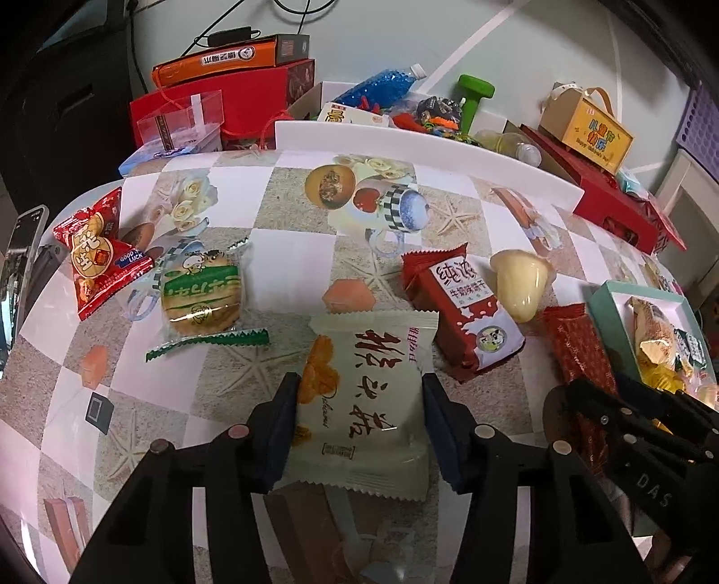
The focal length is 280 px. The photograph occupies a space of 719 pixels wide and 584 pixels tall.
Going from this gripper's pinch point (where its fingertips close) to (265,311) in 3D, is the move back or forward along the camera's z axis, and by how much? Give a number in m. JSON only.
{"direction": "forward", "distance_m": 0.022}

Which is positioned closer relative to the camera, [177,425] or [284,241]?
[177,425]

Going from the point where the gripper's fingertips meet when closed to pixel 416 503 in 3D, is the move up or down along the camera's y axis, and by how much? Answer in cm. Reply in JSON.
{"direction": "down", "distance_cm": 5.5}

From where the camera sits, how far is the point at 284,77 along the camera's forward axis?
0.900 ft

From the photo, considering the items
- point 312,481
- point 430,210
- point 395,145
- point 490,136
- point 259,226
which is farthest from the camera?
point 490,136

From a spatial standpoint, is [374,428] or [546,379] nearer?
[374,428]

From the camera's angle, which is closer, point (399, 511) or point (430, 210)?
point (399, 511)

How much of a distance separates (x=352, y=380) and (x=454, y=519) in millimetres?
87

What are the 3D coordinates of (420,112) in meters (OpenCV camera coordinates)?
(0.117, -0.371, 0.414)

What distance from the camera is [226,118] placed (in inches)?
12.30

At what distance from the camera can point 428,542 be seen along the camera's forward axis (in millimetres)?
90

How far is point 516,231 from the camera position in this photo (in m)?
0.22

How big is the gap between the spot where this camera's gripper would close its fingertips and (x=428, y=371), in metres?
0.03

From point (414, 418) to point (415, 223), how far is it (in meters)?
0.15

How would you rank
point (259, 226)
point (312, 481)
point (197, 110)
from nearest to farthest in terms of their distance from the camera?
point (312, 481), point (259, 226), point (197, 110)

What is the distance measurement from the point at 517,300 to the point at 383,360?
10.5 centimetres

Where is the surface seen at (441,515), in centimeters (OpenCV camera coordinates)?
(3.9, 9.6, 9.9)

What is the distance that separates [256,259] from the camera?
0.17 meters

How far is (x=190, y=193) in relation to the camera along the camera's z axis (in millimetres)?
193

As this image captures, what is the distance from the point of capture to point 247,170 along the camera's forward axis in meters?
0.20

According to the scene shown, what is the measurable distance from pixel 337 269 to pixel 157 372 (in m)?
0.13

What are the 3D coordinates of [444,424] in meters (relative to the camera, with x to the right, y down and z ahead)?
(0.029, 0.039, 0.085)

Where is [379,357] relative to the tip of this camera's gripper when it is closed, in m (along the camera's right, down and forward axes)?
(0.010, -0.014, -0.013)

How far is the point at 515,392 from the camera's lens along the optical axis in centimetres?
14.0

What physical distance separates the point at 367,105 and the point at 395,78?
8.6 cm

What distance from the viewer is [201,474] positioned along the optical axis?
62mm

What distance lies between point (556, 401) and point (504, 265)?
98 mm
